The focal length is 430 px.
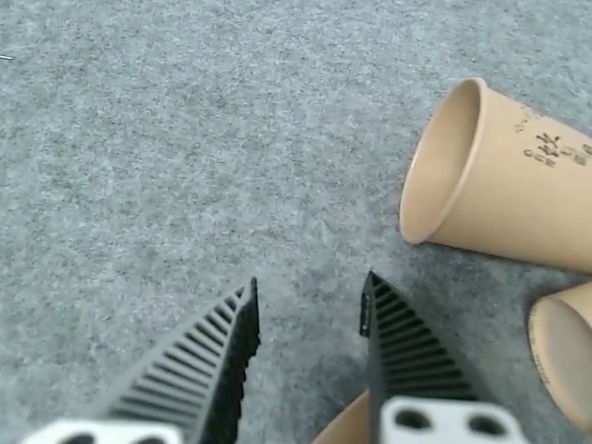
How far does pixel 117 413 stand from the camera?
78 mm

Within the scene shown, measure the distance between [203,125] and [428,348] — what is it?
0.15m

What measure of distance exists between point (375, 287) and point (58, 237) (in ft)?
0.45

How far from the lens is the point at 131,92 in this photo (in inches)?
8.49

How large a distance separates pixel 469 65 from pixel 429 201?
0.10 m

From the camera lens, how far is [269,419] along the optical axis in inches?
6.24

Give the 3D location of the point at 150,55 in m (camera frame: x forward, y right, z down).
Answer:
(0.227, -0.077, -0.088)

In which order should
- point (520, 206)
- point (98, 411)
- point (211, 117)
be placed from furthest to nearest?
point (211, 117), point (520, 206), point (98, 411)

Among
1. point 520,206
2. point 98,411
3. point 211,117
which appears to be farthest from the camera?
point 211,117

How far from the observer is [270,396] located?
16.1 cm

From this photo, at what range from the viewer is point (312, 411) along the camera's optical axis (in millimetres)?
161

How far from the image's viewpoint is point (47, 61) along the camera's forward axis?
22.0cm

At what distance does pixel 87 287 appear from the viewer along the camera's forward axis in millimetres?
173

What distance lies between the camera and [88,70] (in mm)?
219

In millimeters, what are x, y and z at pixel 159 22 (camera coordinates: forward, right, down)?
(239, -76, -111)

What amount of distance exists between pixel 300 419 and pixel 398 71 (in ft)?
0.59

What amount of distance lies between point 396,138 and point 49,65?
17.9 centimetres

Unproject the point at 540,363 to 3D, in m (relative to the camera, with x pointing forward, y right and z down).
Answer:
(0.168, 0.094, 0.054)

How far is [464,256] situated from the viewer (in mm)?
189

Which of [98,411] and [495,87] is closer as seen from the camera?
[98,411]

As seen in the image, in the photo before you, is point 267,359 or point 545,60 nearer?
point 267,359

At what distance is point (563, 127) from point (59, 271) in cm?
20.2

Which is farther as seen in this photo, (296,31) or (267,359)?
(296,31)
